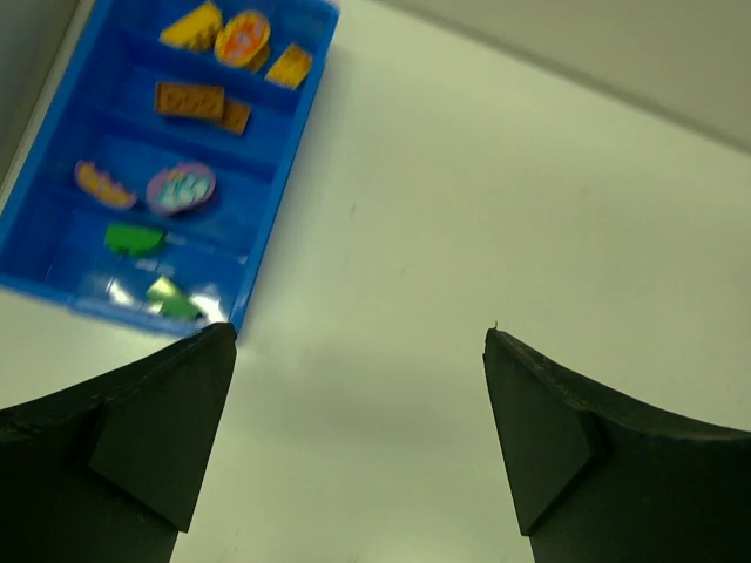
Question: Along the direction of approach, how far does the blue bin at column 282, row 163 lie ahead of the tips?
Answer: About 10.3 inches.

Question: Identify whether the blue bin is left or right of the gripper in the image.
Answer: Left.

